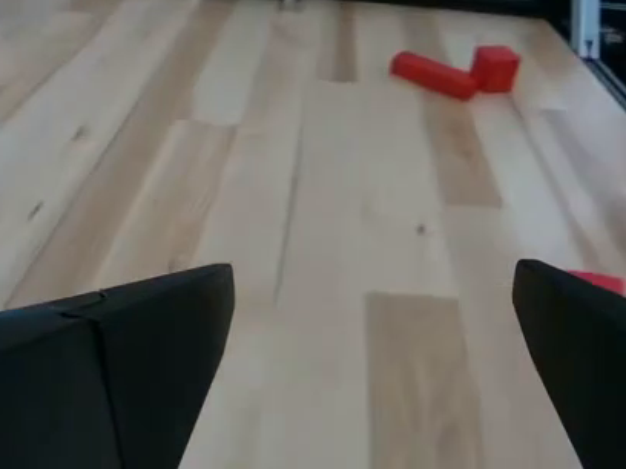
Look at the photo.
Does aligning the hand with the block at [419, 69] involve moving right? yes
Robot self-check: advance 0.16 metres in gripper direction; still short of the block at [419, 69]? yes
